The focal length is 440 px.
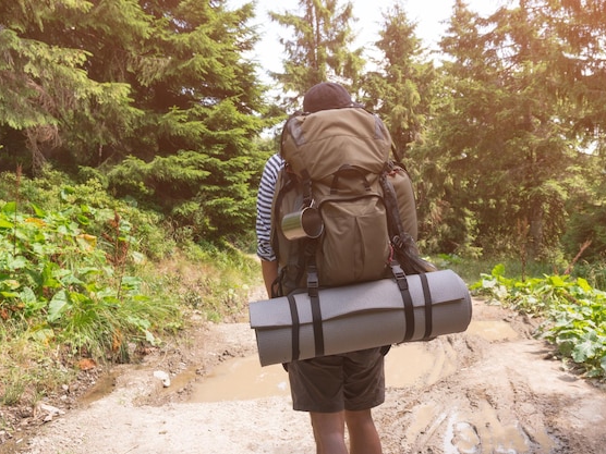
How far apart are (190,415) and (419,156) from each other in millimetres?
12641

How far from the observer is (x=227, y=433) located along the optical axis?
314cm

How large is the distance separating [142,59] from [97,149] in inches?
74.3

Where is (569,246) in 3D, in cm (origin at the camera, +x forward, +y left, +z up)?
(964, -600, -44)

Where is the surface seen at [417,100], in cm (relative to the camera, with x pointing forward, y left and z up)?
(1714, -456, 501)

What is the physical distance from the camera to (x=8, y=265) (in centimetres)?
418

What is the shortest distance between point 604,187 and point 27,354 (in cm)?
954

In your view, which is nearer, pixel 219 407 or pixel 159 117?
pixel 219 407

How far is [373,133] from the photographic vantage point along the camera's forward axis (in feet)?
5.62

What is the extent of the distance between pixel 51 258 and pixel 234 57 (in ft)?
19.0

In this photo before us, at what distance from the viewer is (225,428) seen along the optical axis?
3.22m

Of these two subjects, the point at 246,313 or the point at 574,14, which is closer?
the point at 246,313

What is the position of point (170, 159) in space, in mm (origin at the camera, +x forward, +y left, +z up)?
(7749, 2335, 1194)

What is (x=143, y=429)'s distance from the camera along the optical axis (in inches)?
125

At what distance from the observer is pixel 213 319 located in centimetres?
605

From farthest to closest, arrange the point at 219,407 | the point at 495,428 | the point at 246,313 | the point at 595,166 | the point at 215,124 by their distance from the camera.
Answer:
the point at 595,166, the point at 215,124, the point at 246,313, the point at 219,407, the point at 495,428

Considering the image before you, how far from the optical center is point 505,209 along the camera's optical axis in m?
14.1

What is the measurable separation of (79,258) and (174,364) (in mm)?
1792

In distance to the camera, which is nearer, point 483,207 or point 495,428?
point 495,428

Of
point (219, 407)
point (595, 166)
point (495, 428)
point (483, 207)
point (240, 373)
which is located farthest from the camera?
point (483, 207)

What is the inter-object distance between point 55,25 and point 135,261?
4345mm

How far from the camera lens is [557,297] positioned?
6.52 meters

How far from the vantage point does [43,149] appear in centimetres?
799
